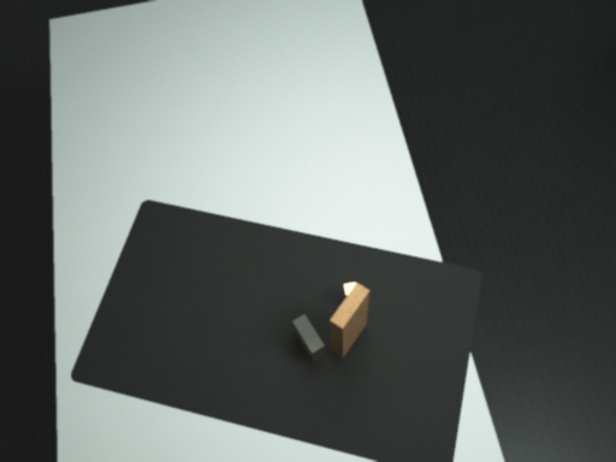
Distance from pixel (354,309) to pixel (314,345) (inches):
5
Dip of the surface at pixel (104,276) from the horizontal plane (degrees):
0
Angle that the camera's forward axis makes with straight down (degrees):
26
